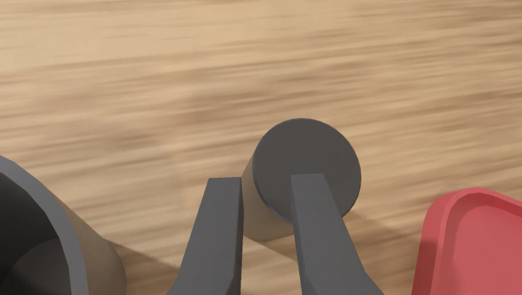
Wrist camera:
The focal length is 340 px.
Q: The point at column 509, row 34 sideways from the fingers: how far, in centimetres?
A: right: 18.5
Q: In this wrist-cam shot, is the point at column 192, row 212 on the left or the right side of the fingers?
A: left
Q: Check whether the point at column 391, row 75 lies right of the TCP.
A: yes
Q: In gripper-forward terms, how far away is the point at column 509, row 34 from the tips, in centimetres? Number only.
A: 19.2
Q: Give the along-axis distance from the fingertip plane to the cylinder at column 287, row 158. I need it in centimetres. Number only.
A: 2.3
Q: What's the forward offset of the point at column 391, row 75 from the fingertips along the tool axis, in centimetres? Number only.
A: 14.8
